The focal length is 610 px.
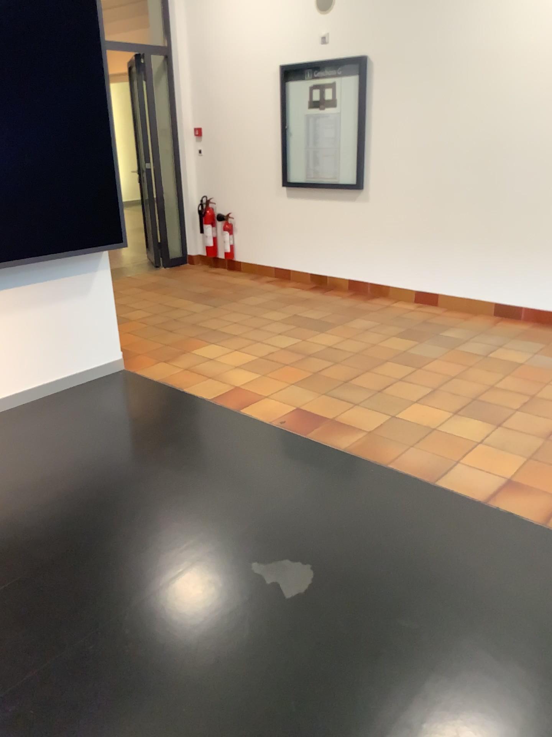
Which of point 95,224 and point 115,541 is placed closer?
point 115,541

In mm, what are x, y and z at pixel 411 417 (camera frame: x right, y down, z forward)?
(762, 318, 3395)

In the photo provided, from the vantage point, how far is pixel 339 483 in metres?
2.78

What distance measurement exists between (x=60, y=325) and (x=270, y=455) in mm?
1643

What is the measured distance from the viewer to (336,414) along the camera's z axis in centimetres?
345

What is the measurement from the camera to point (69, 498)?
2.70 meters

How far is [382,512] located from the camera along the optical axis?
256cm

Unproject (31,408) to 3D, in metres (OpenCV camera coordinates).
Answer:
(-1.44, 0.29, 3.60)

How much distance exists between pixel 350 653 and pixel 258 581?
1.46ft

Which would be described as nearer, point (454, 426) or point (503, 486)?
point (503, 486)

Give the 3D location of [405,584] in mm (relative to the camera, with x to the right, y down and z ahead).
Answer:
(461, 790, 2145)

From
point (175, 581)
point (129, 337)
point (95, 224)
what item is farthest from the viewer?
point (129, 337)

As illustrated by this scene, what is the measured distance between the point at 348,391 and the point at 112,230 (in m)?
1.74

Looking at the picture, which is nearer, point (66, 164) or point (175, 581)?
point (175, 581)

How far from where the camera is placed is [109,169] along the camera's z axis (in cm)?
358

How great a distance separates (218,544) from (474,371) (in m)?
2.34

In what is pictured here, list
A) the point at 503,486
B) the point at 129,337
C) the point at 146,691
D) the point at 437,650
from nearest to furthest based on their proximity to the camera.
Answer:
the point at 146,691, the point at 437,650, the point at 503,486, the point at 129,337

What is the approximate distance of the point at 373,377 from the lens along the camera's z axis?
3959mm

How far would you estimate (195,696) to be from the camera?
68.3 inches

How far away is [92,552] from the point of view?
2340 mm

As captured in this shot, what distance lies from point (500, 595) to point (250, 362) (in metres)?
2.48

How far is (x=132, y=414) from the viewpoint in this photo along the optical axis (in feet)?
11.4

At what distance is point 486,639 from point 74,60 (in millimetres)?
3301
